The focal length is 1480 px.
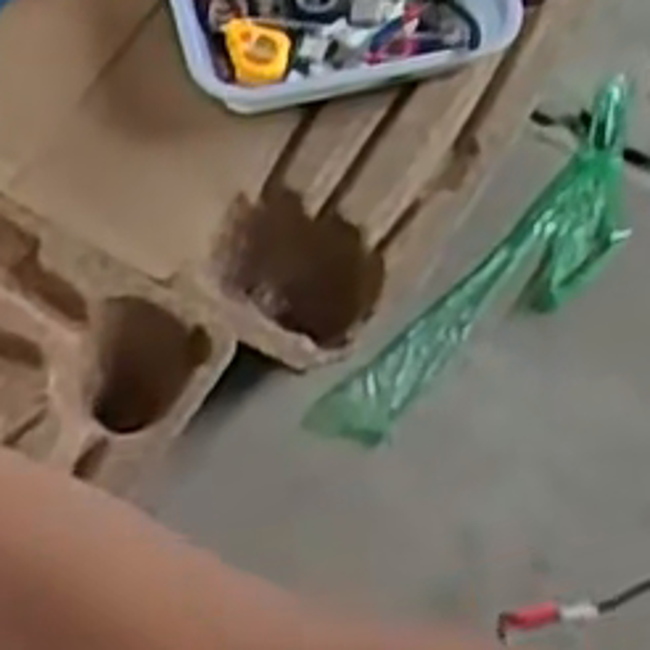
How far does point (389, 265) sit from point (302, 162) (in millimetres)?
137

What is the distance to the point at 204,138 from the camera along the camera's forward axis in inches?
55.99

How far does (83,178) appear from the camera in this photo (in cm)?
145.3

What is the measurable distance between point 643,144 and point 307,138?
0.382 meters

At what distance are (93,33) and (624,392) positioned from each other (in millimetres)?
637

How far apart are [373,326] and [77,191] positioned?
0.327 meters

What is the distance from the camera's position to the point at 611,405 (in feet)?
4.814

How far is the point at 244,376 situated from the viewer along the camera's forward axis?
1483mm

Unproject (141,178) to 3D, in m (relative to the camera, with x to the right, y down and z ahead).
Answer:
(-0.181, -0.144, 1.440)

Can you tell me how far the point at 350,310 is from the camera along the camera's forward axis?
1388mm

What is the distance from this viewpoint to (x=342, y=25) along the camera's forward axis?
145.9 cm

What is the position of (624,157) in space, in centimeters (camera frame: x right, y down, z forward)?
(31.4, -17.7, 157.1)

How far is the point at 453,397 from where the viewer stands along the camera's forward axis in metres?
1.469

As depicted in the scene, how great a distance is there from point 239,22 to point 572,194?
0.390 m

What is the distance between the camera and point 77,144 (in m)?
1.450

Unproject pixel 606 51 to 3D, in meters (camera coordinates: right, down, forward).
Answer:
(0.312, -0.304, 1.652)

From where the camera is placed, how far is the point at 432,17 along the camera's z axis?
1.468 metres

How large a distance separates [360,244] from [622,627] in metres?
0.419
